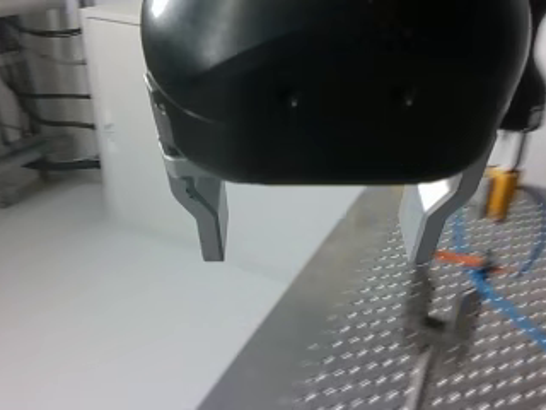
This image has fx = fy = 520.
Along the camera's viewing axis, the post located at [439, 328] is 25cm out.
In camera coordinates, point [541, 183] has a depth of 112cm.
From the camera's viewpoint, the farther of point [338, 322] and point [412, 327] is point [338, 322].
Along the camera's viewing axis, point [0, 199] is 193cm out.
The range from the camera to point [232, 301] is 154cm.
The depth of point [128, 69] is 153cm.
The camera sees point [540, 204] at a depth of 65cm.
